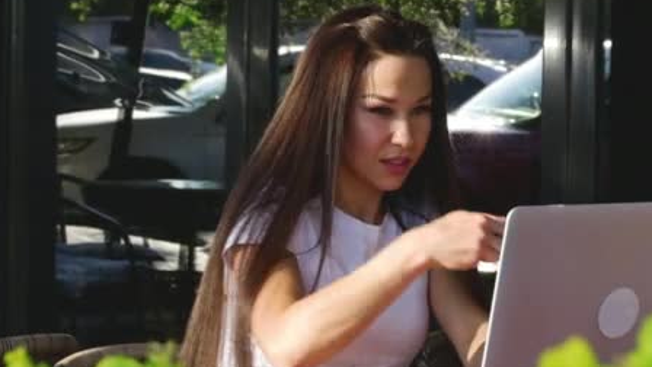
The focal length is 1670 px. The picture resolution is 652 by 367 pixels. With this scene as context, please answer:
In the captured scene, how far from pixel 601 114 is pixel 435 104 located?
45.4 inches

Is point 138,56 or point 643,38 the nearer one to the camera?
point 643,38

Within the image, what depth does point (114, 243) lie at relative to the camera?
5.15 metres

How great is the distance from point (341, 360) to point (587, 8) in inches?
60.7

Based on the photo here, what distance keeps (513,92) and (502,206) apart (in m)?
0.31

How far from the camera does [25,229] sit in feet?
16.3

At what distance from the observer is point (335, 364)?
2588 mm

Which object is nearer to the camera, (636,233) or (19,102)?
(636,233)

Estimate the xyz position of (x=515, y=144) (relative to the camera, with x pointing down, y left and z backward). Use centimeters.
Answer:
(-10, -48, -419)

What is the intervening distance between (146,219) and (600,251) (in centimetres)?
343

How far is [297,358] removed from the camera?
238 cm

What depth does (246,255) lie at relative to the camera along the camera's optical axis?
2520mm

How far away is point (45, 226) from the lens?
4.99m

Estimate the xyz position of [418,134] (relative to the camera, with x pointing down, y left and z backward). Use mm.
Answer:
(-78, -148, -2672)

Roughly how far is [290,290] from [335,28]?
1.63 feet

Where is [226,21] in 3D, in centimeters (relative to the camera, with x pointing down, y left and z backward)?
(-48, 30, -498)

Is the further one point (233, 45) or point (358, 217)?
point (233, 45)

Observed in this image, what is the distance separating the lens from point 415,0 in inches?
178

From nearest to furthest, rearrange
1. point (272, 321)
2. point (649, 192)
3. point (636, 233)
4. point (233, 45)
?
1. point (636, 233)
2. point (272, 321)
3. point (649, 192)
4. point (233, 45)

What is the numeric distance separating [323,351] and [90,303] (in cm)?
287

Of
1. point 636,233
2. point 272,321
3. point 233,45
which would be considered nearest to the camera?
point 636,233

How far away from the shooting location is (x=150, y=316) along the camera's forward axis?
16.8ft

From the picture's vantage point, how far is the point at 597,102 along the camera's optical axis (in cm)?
383
